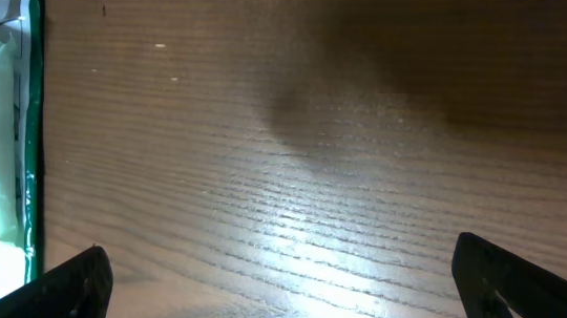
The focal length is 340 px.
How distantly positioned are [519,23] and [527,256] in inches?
3.51

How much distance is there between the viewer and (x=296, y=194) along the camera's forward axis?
16.0cm

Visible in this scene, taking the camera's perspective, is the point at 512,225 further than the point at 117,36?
No

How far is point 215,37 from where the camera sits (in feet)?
0.510

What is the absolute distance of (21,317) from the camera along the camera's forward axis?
0.064 metres

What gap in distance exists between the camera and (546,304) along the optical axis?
6.7 cm

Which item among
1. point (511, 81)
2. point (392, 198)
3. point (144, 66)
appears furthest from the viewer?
point (144, 66)

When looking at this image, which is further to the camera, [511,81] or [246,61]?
[246,61]

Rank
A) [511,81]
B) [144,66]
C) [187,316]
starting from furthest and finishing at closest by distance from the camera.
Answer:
[187,316], [144,66], [511,81]

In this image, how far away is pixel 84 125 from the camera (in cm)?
18.7

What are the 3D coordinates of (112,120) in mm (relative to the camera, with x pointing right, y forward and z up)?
(-93, 181, 21)

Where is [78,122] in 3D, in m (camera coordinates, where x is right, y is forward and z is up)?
(-0.117, 0.188, 0.021)

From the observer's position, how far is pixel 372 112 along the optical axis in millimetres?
143

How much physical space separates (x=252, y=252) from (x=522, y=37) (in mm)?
145

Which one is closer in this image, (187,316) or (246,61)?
(246,61)

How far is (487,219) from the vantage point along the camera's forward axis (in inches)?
5.46

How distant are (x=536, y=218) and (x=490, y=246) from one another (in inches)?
2.60

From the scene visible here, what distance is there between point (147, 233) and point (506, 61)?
0.187m

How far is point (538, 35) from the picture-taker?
4.80 inches

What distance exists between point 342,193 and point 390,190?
0.020 metres

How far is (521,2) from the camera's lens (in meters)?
0.121

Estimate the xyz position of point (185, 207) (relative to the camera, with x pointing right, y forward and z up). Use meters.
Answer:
(-0.052, 0.178, -0.025)

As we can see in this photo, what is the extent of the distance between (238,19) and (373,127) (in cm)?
7.7
